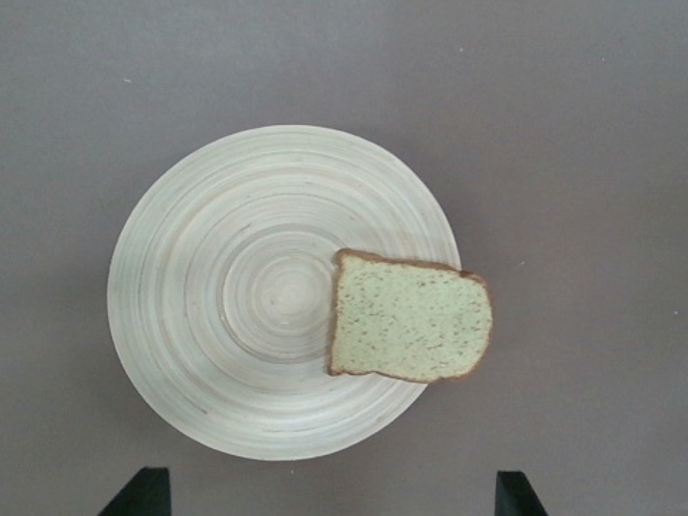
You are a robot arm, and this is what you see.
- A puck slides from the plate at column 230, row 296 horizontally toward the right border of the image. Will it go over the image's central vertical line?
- Yes.
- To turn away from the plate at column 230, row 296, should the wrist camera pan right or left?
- Right.
